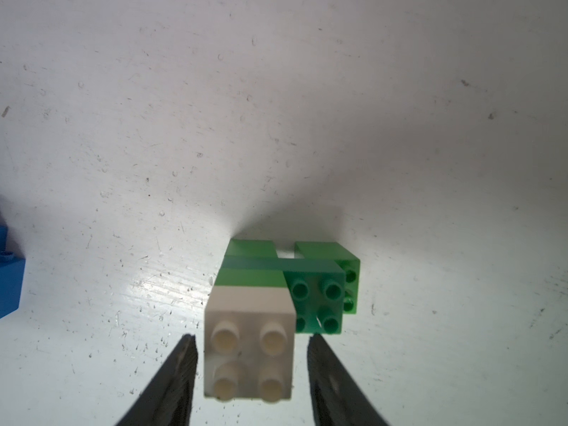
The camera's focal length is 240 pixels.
### sideways offset the white lego brick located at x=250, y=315 vs gripper
(in centimeters)
left 0.1 centimeters

### Compute the depth of the white lego brick in camera coordinates.
A) 17.5 centimeters
B) 8.3 centimeters
B

### Give the vertical distance between the gripper's pointing direction and the white lego brick in the hand-mounted camera view.
A) down 2.0 centimeters
B) up 2.0 centimeters
B

